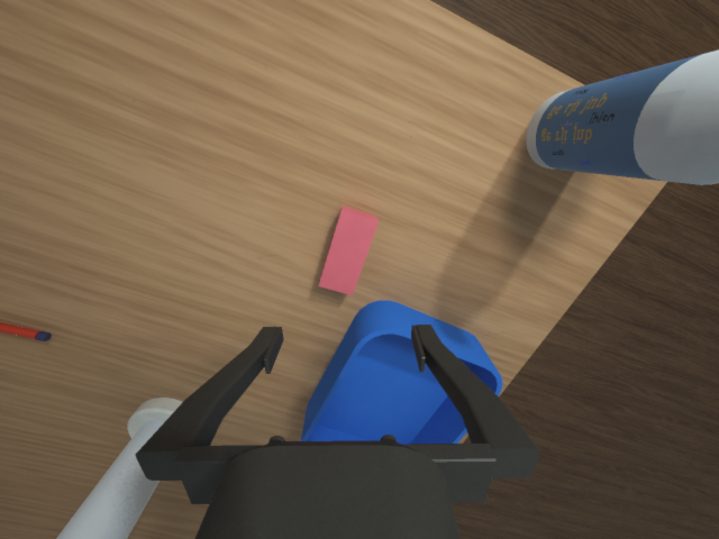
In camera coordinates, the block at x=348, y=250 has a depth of 280mm.
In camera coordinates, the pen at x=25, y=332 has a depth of 326mm.
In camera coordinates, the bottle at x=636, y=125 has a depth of 161mm.
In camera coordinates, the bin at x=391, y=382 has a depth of 374mm.
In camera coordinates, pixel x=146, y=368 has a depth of 361mm.
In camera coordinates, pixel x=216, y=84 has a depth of 243mm.
